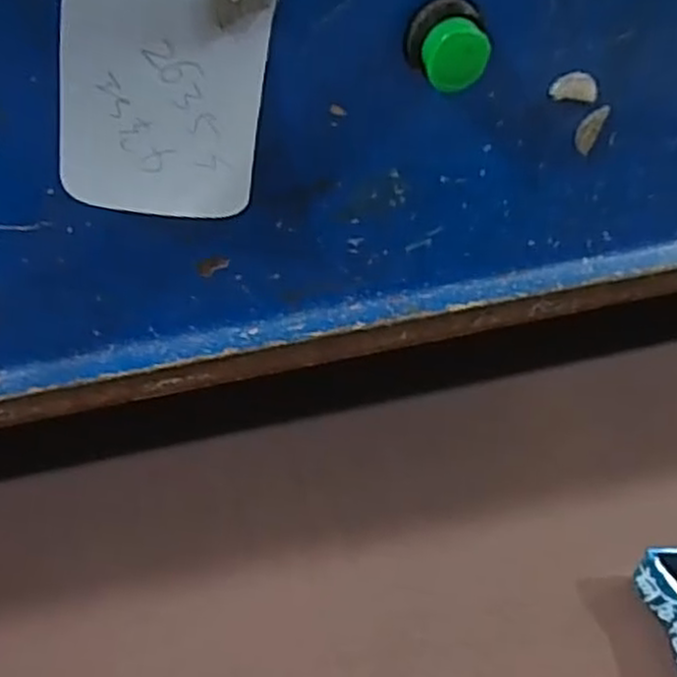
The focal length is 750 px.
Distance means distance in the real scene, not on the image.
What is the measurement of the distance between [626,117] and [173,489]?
0.311 meters

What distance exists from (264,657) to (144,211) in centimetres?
23.7

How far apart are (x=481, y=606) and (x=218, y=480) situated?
0.556 feet

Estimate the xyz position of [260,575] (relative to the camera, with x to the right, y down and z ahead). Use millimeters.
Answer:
(-44, 135, 413)

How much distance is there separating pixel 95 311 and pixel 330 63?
0.519 feet

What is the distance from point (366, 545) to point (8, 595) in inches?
7.86

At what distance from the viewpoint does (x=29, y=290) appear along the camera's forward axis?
0.340 meters

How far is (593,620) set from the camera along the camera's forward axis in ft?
1.296

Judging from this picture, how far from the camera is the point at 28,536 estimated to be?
1.355 ft

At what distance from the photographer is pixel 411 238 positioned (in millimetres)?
377

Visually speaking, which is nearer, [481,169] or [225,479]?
[481,169]

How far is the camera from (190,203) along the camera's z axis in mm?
314

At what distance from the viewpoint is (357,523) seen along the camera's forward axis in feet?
1.425

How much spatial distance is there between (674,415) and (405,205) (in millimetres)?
239

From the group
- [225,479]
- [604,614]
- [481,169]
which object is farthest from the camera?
[225,479]

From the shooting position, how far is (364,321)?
396mm

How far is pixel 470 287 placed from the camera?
0.409 meters

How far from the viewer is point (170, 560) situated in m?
0.414

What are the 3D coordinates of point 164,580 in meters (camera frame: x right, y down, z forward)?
(-0.098, 0.136, 0.407)

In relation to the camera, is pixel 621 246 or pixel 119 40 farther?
pixel 621 246

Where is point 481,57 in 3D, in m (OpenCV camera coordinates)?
(0.053, -0.104, 0.290)

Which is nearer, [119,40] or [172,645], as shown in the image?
[119,40]

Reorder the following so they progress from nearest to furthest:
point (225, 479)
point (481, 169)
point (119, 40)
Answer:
point (119, 40), point (481, 169), point (225, 479)
